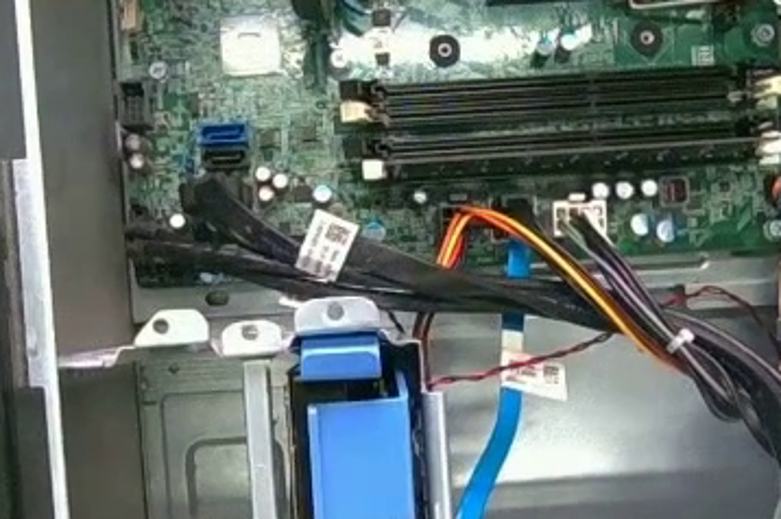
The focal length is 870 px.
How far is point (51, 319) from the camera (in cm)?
16.9
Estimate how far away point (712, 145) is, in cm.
30.7
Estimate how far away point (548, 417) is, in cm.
34.0
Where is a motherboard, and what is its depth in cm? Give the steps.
Pixel: (380, 22)
Edges: (116, 28), (779, 28)
Size in the image = 779 − 116 = 663 px
Real size ≈ 24.3 cm
Depth = focal length × real size ÷ size in the image = 870 × 24.3 ÷ 663 = 31.9 cm
